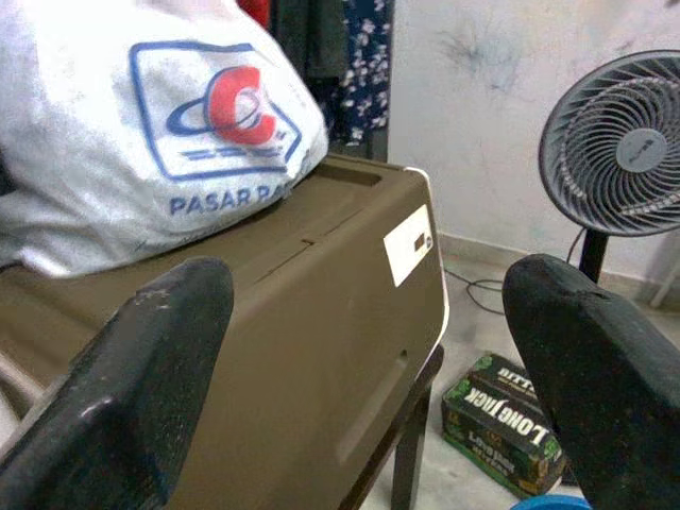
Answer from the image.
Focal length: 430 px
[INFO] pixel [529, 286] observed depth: 9 cm
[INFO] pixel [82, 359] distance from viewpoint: 6 cm
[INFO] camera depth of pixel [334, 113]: 107 cm
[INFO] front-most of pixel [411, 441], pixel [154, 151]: Pixel [154, 151]
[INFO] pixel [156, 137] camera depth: 30 cm
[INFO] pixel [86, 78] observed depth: 28 cm
